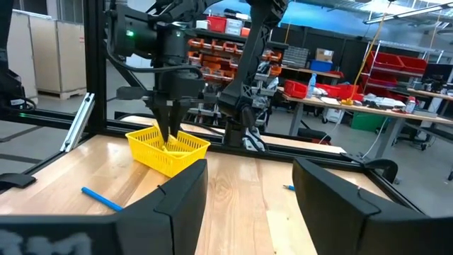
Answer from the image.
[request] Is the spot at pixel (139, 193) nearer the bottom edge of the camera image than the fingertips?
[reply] Yes.
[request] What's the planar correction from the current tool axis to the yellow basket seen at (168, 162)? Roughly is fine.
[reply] It's 13 cm to the left and 16 cm down.
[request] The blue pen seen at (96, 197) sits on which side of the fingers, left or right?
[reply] Left, no doubt.
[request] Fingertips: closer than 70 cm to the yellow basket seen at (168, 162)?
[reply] Yes.
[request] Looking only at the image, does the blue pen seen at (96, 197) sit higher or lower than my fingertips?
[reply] The blue pen seen at (96, 197) is lower in the image.
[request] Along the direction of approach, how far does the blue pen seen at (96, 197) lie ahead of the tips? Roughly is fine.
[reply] 20 cm.
